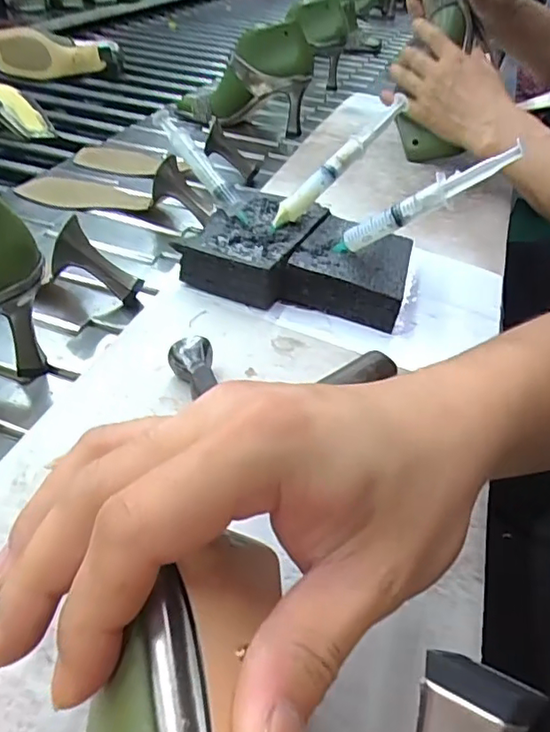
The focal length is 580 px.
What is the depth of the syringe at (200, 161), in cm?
47.3
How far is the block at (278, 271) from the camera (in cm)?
45.7
